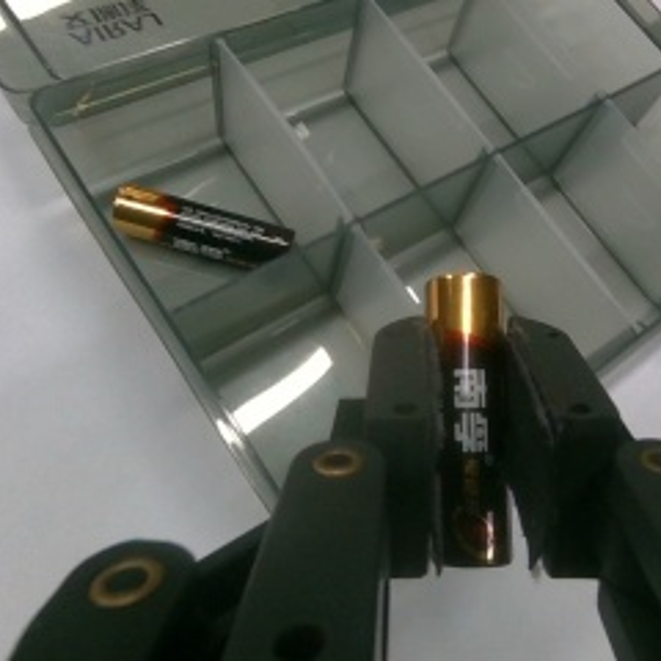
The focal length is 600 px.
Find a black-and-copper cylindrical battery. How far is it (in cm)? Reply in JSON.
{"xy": [464, 309], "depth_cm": 9.5}
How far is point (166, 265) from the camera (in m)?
0.173
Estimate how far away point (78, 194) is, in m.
0.134
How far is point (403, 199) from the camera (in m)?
0.153
